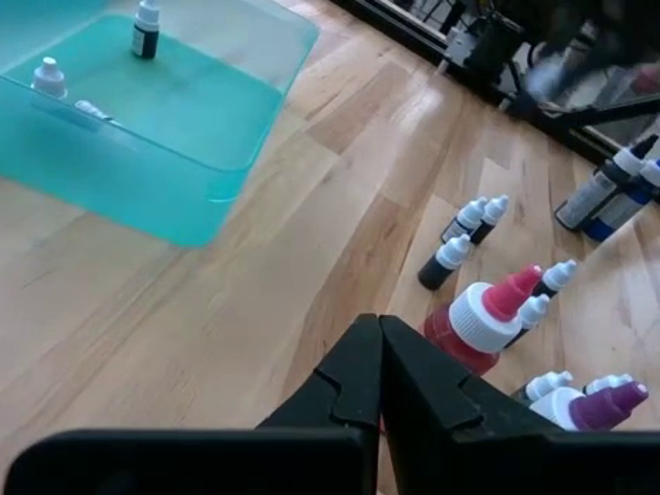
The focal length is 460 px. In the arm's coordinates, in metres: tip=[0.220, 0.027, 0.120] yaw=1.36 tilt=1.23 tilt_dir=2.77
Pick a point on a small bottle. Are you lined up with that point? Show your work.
Small bottle: at (446, 260)
Where the gripper would land if it went straight down: below the picture
Error right in the picture: about 0.105 m
Error up in the picture: about 0.167 m
Picture right, in the arm's axes = (cos(yaw), sin(yaw)) = (cos(1.36), sin(1.36)) = (0.209, 0.978)
Picture up, in the arm's axes = (-sin(yaw), cos(yaw)) = (-0.978, 0.209)
Move = error right * picture right + error up * picture up = 0.105 * (0.209, 0.978) + 0.167 * (-0.978, 0.209) = (-0.141, 0.138) m
Target = tip + move = (0.220, 0.027) + (-0.141, 0.138) = (0.079, 0.165) m
Length of the move = sqrt((-0.141)^2 + 0.138^2) = 0.197 m
Lined up (within 0.02 m)? 0.197 >= 0.02, so no
